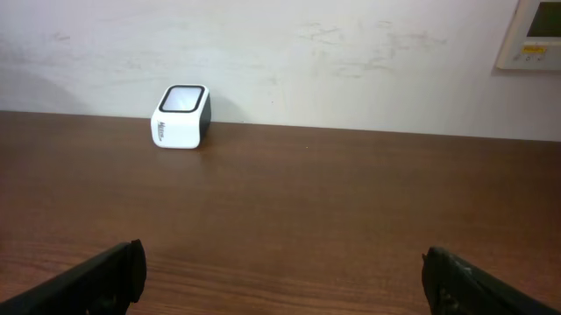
How far away does pixel column 290, row 159 sit from the point where this was shot?
49.8 centimetres
Camera-to-wall seen at column 280, row 52 range?
55.8 centimetres
For pixel column 330, row 115 and pixel column 500, row 200, which is farther from the camera?
Pixel column 330, row 115
Tell me the distance between the wall seen at column 280, row 52 and pixel column 290, row 159.
21.8 centimetres
